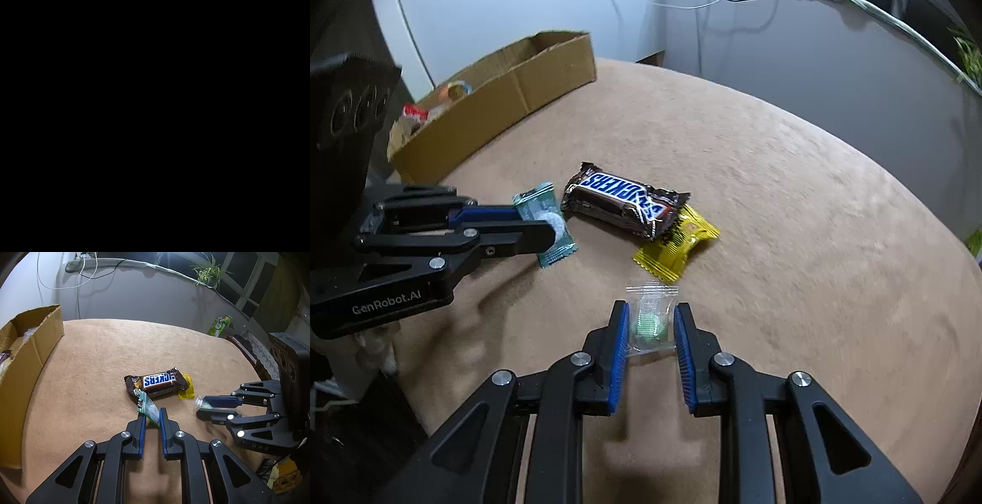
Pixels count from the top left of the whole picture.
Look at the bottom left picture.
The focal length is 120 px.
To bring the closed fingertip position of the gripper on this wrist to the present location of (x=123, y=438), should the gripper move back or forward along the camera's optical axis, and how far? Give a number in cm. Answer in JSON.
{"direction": "back", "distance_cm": 5.7}

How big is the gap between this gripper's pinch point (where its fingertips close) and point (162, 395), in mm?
35

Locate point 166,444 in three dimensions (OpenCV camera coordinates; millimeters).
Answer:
(9, 43, 72)

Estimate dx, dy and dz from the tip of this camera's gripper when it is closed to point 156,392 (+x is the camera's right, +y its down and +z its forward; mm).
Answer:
(5, -20, 13)

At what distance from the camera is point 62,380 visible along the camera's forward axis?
125 mm

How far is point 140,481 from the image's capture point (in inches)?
3.34

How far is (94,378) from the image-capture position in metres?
0.14

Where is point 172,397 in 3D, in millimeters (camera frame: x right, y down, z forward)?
(27, 23, 161)

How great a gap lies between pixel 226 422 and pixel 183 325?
0.82 metres

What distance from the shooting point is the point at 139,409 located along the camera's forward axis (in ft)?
0.36

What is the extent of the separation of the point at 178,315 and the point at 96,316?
0.53m

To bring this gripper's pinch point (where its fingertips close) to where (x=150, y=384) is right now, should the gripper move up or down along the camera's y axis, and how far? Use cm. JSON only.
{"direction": "up", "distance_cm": 3.0}

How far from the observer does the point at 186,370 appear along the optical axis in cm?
20.7

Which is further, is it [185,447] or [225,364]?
[225,364]

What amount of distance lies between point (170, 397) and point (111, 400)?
7.8 centimetres

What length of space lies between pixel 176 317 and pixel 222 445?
812 mm

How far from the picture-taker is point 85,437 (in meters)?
0.10

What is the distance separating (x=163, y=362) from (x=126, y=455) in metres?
0.16

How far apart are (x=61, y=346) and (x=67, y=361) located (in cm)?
4.4

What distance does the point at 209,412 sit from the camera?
0.436 feet

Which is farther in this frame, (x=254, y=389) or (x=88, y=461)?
(x=254, y=389)

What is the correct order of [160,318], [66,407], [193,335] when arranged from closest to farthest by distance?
[66,407] < [193,335] < [160,318]

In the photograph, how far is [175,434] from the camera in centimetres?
7.6

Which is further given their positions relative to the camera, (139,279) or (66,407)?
(139,279)

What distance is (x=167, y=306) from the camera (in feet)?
2.09

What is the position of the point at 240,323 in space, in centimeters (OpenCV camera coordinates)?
(85.4, -56.5, 83.4)

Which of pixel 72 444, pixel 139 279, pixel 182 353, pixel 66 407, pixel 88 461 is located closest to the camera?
pixel 88 461
